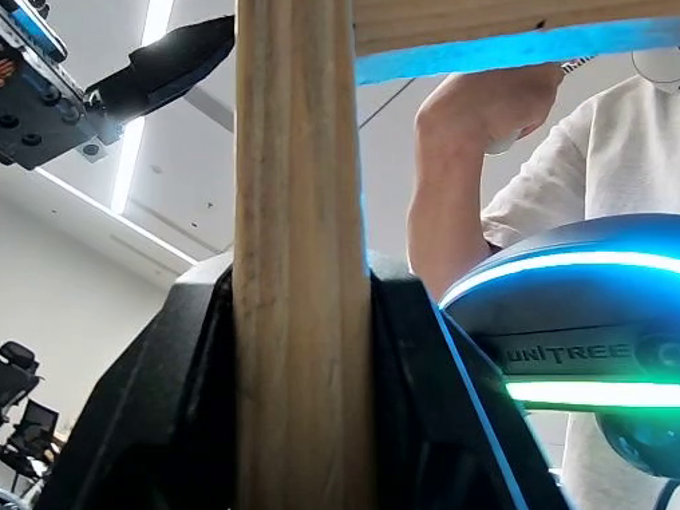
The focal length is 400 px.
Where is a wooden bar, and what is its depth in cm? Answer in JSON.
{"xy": [299, 269], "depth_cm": 6.9}
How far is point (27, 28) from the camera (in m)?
0.14
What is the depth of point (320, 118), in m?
0.08
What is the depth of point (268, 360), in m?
0.07
